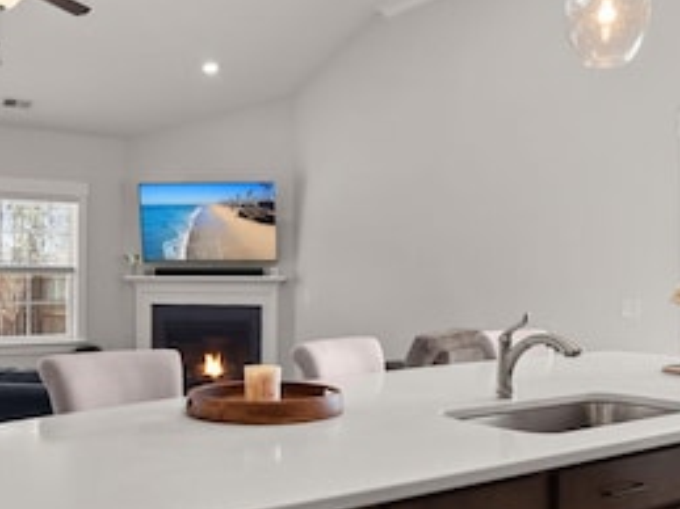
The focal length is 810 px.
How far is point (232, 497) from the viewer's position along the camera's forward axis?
1.22m

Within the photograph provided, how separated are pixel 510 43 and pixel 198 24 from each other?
2370mm

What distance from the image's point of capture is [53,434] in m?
1.73

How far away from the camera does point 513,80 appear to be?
214 inches

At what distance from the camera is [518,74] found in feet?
17.7

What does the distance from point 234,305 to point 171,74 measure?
214cm

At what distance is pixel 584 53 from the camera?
9.71ft

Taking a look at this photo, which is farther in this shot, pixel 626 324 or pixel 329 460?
pixel 626 324

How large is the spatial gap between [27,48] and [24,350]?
9.57 feet

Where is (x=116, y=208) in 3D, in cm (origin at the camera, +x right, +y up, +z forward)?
(-224, 44, 832)

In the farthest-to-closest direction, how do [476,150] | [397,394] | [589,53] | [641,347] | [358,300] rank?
[358,300] → [476,150] → [641,347] → [589,53] → [397,394]

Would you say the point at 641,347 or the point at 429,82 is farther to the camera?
the point at 429,82

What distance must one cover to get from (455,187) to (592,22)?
3056mm

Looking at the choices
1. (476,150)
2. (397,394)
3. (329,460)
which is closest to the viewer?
(329,460)

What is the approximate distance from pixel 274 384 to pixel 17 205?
21.9 ft

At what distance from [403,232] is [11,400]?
3.42m

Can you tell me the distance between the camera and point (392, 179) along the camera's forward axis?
650 centimetres

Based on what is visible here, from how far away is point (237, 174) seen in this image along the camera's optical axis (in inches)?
312

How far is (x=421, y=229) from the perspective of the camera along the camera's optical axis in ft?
20.3

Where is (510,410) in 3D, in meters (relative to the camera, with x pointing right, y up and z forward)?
(0.46, -0.42, 2.13)

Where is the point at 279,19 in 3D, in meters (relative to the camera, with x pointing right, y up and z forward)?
(-0.45, 1.80, 6.40)

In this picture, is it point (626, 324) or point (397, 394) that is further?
point (626, 324)

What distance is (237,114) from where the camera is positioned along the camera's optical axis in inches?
312
